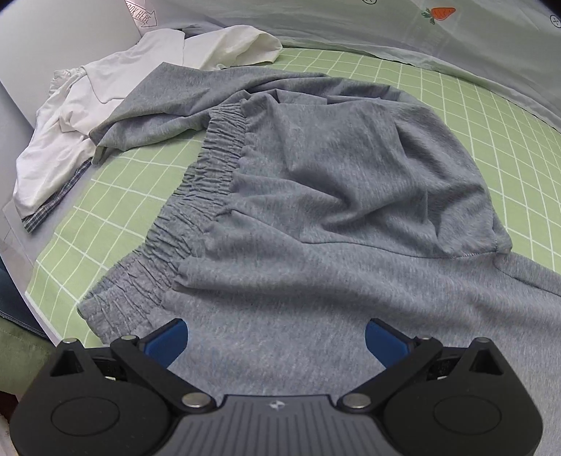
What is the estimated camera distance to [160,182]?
0.296 meters

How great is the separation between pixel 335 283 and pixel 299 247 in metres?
0.036

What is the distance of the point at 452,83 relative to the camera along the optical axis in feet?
1.249

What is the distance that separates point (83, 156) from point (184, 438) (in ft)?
1.492

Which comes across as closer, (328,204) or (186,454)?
(186,454)

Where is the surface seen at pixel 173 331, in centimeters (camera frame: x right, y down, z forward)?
(-5.0, 4.7, 11.1)

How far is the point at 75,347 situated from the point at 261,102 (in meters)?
0.298

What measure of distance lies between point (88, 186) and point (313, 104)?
1.072 feet

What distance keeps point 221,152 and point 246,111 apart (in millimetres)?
74

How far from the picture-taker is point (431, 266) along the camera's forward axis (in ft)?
0.603

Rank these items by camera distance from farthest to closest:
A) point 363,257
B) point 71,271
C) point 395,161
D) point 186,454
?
point 71,271
point 395,161
point 363,257
point 186,454

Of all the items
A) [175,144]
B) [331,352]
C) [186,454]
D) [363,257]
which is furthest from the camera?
[175,144]

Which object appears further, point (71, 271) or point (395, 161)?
point (71, 271)

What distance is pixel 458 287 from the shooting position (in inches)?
6.61

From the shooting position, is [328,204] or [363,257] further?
[328,204]

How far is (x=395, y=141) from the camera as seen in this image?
0.216 meters

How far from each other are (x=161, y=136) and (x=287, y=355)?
313 mm

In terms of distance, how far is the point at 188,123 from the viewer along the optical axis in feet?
1.057

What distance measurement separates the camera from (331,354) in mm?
169

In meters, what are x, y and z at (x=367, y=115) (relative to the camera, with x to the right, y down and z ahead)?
(0.078, -0.103, 0.223)

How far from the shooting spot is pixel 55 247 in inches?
10.56

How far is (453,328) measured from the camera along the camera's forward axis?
6.48 inches

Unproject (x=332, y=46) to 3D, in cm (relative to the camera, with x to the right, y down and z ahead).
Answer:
(10.6, -37.5, 45.9)
